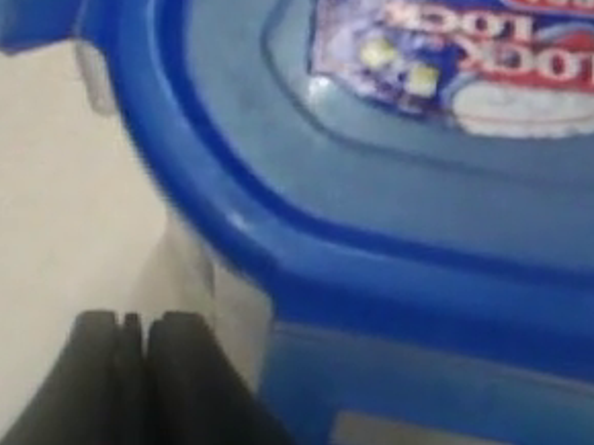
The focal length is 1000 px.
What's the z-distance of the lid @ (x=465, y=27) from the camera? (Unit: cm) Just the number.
11.1
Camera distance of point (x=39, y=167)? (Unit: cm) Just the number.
27.9
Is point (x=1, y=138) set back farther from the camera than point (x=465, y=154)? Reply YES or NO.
YES
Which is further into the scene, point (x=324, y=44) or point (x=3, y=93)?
point (x=3, y=93)
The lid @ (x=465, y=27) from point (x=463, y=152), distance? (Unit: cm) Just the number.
1.4
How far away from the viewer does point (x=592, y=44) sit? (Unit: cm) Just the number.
11.2
